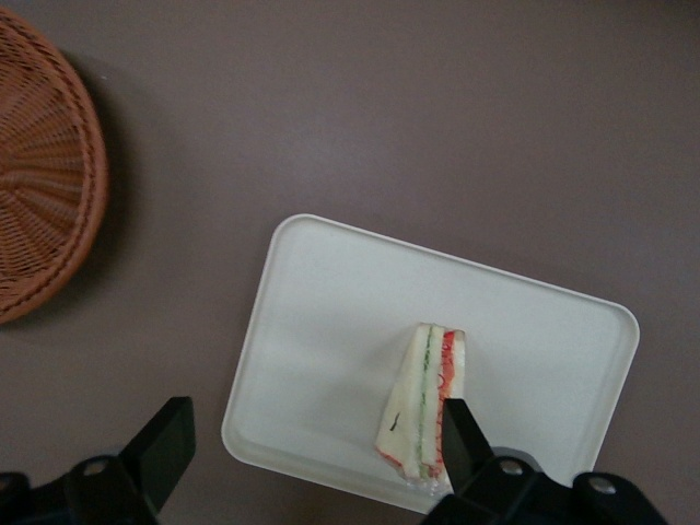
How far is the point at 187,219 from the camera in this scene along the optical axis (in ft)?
1.406

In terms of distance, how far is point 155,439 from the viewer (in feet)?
0.390

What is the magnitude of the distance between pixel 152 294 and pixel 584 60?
1.606ft

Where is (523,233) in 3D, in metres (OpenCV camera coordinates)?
(0.171, -0.035, 0.424)

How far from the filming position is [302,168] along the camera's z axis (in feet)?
1.388

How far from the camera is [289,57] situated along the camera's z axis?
0.414 m

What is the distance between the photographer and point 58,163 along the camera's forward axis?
0.408 metres

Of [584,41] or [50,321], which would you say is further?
[50,321]

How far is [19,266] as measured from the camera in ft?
1.374

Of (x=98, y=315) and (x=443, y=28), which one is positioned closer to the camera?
(x=443, y=28)

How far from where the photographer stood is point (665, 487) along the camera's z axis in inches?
17.43

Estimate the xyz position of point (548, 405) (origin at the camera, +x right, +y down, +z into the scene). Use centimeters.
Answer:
(20.2, 14.2, 43.6)

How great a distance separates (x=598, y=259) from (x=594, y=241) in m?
0.019

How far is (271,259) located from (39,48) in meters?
0.266

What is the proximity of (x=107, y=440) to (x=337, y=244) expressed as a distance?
32.3 cm

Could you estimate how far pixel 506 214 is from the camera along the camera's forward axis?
423 millimetres
